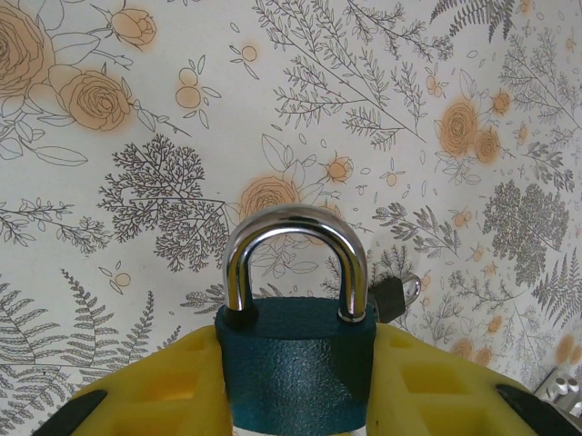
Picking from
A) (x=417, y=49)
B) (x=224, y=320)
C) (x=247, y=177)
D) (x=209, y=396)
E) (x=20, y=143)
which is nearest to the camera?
(x=209, y=396)

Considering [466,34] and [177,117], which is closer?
[177,117]

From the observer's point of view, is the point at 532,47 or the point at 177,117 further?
the point at 532,47

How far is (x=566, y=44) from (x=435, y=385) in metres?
0.396

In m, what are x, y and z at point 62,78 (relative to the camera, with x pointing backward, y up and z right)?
(-0.158, 0.063, -0.105)

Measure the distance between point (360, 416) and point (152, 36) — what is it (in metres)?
0.183

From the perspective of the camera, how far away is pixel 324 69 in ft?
0.715

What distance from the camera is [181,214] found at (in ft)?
0.639

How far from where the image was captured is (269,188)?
216 mm

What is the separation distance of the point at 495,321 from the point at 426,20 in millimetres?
295

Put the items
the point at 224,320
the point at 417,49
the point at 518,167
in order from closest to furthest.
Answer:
the point at 224,320, the point at 417,49, the point at 518,167

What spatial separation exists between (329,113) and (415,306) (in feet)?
0.589

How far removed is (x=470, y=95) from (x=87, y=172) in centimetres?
27.7

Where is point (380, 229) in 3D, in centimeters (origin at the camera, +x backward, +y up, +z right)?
(-26.5, -0.8, 6.5)

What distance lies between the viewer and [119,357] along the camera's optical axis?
0.194 metres

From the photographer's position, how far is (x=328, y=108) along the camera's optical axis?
0.737 ft

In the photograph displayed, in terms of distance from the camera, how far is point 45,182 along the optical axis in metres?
0.163

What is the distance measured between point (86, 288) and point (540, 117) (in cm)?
39.5

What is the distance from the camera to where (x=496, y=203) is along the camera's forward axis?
326 mm

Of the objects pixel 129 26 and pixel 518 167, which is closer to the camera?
pixel 129 26

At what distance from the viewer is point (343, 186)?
24.2cm

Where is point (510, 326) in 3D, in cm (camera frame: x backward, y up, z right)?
(-38.0, -11.7, 23.5)

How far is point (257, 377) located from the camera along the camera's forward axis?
3.13 inches
